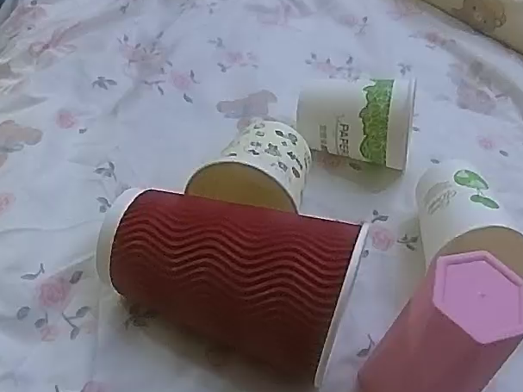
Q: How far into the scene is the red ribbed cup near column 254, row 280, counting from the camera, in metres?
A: The range from the camera to the red ribbed cup near column 254, row 280 is 0.242 m.
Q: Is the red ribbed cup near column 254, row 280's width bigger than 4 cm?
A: Yes.
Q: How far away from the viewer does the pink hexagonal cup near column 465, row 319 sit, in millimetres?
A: In camera coordinates, the pink hexagonal cup near column 465, row 319 has a depth of 213 mm.
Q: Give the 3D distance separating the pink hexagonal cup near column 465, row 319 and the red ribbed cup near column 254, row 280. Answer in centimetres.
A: The pink hexagonal cup near column 465, row 319 and the red ribbed cup near column 254, row 280 sit about 9.6 cm from each other.
